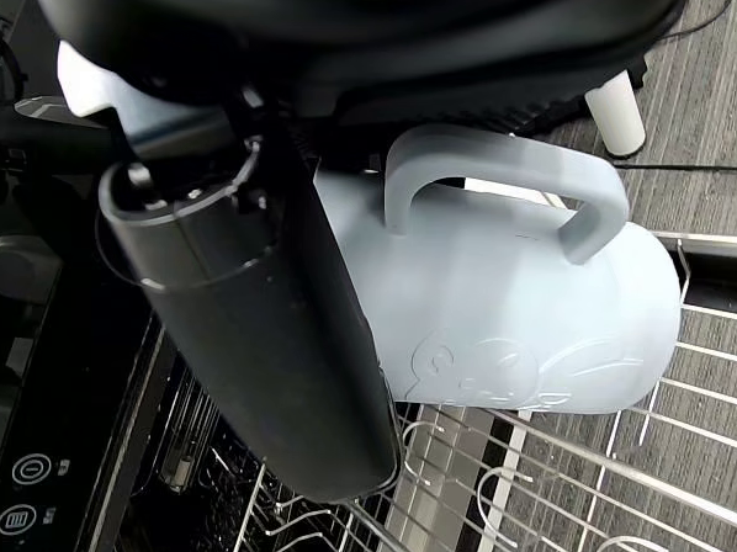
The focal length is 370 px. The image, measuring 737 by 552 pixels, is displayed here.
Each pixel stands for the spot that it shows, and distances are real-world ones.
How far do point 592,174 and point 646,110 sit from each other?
2.509ft

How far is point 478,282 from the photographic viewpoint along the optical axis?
10.6cm

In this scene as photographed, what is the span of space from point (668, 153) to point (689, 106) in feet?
0.28

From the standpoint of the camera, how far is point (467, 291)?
0.10 m

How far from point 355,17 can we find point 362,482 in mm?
91

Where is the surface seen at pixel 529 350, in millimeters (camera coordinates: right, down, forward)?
(48, 22, 112)

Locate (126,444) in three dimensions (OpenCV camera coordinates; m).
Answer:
(-0.132, 0.092, 0.201)

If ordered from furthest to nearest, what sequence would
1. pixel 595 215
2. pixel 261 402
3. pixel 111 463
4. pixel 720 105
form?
pixel 720 105, pixel 111 463, pixel 595 215, pixel 261 402

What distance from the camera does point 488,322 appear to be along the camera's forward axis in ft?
0.35

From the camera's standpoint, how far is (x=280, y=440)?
0.239ft

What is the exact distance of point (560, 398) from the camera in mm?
121

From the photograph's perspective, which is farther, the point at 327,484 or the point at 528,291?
the point at 528,291

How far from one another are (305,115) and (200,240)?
24 millimetres

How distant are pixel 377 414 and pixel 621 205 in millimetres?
76

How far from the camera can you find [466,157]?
75 millimetres

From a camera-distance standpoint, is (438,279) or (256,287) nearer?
(256,287)

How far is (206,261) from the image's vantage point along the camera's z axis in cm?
5.0

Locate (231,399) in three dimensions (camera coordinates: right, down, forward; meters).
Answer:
(-0.024, 0.022, 0.065)

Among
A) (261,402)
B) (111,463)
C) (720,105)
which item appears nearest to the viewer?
(261,402)

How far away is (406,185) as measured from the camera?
0.08 metres

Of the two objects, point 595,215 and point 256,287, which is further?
point 595,215

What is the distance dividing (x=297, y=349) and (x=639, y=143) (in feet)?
2.52

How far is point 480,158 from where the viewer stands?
0.08 metres
